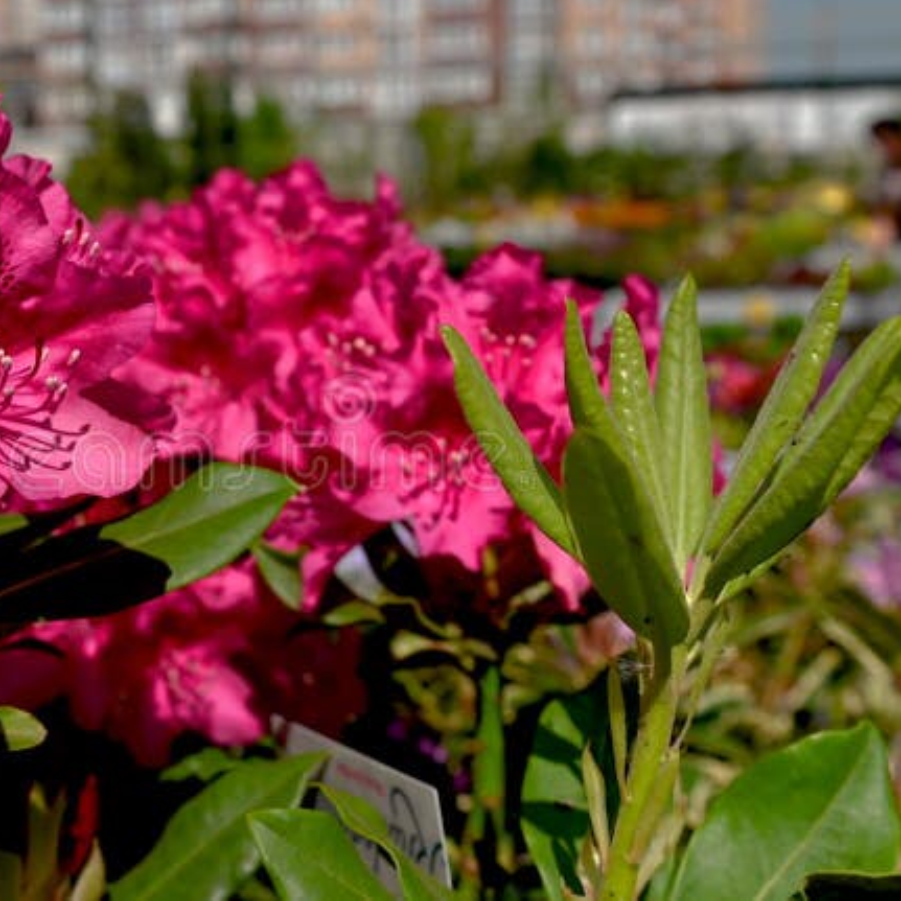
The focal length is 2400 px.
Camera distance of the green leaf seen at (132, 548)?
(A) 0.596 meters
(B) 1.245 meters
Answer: A
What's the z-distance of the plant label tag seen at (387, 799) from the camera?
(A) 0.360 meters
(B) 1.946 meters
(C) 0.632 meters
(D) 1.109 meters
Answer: C
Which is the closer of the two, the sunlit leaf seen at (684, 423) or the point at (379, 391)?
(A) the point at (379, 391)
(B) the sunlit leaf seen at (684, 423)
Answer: B
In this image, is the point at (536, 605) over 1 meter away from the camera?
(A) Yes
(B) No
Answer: B
